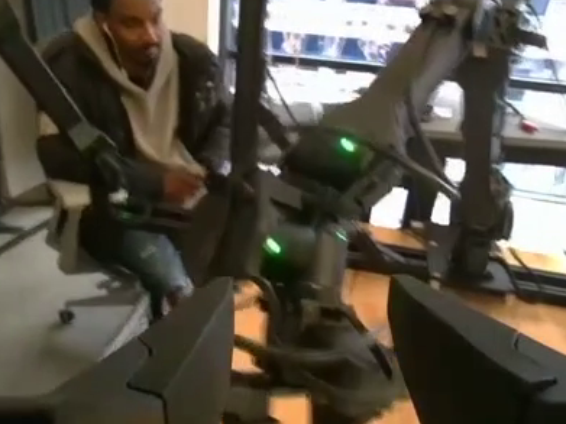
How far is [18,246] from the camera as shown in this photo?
7.341 ft

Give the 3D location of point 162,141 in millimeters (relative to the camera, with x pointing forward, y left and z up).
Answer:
(1305, 337, 199)

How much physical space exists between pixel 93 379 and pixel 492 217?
0.665 metres

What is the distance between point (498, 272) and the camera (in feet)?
2.342

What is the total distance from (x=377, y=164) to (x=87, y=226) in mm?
1161

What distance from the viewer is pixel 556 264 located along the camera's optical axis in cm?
76.4

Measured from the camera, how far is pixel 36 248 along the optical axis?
2.238 metres

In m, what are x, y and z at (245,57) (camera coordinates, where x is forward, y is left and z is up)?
(0.630, 0.051, 0.209)

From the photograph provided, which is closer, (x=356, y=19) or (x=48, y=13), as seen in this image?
(x=48, y=13)

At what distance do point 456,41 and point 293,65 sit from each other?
341.5 cm

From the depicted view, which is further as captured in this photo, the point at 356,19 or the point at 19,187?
the point at 356,19

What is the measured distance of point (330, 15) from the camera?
11.498ft

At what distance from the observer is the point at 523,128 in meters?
1.116

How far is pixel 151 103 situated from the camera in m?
1.247

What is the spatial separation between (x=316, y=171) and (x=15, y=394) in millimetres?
1502

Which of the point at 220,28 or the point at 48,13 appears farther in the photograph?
the point at 220,28

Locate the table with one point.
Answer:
(364, 306)

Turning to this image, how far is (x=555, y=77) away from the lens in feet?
10.570
